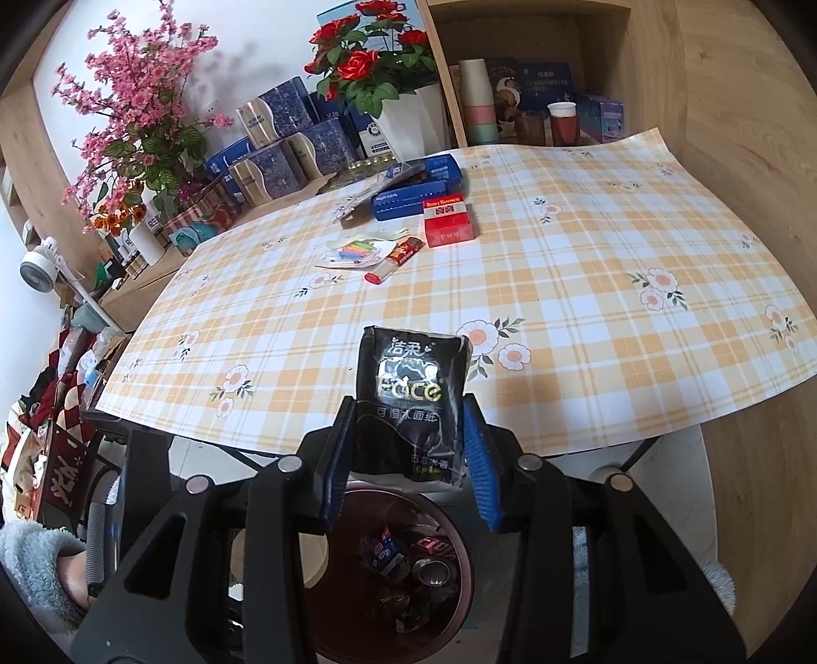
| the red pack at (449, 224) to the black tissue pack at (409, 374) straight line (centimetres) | 28.0 |
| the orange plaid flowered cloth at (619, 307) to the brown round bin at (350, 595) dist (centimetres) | 55.7 |
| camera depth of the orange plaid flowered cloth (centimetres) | 24.3 |
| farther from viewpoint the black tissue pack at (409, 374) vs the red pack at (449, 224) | red pack |
